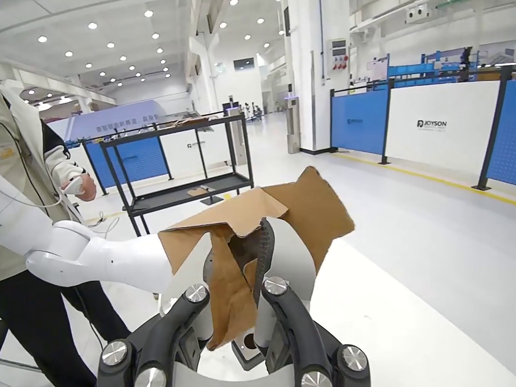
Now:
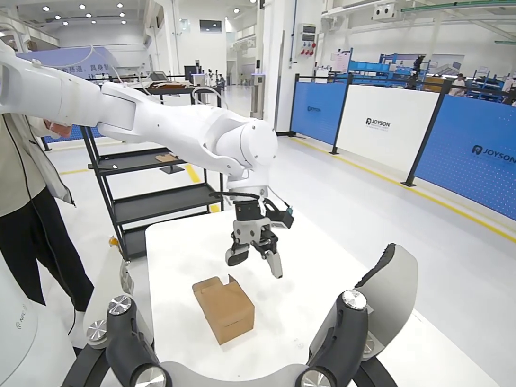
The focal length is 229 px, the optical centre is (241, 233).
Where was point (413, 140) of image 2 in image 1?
[478, 137]
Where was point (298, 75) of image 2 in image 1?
[333, 91]
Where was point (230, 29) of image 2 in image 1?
[262, 63]
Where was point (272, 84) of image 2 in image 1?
[306, 104]
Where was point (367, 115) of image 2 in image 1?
[418, 117]
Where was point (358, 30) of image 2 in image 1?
[393, 37]
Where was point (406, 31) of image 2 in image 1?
[446, 25]
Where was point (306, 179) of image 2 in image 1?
[353, 196]
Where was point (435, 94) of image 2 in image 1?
[495, 82]
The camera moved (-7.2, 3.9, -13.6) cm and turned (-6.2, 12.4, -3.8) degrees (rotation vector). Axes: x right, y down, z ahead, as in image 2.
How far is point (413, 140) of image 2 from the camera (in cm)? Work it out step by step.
Match in image 1: (478, 137)
Lens distortion: too large to triangulate
Depth by eye ≈ 252.2 cm
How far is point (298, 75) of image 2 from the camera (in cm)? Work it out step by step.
Match in image 1: (333, 91)
Lens distortion: too large to triangulate
Depth by eye ≈ 383.8 cm
